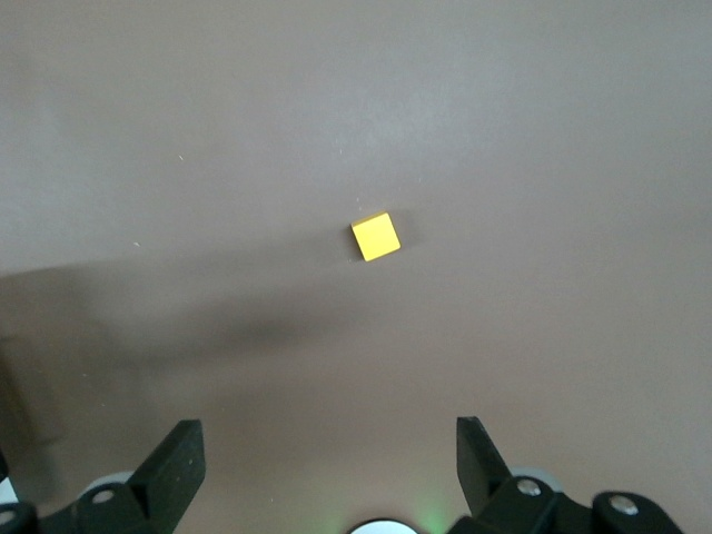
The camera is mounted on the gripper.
Camera-to-spot at x=636, y=131 range in mm?
The spot at x=636, y=131 sits about 605 millimeters away.
Camera-to-spot at x=316, y=253 range in mm?
Roughly 622 millimeters from the viewpoint.
Depth estimate for the spot at x=303, y=249, please. Use mm.
It's 620 millimeters away.
Which of these two is further from the camera: the spot at x=378, y=122, the spot at x=521, y=407?
I'd go with the spot at x=521, y=407.
distance camera the block near x=376, y=238
Use mm.
The block near x=376, y=238 sits about 608 millimeters away.
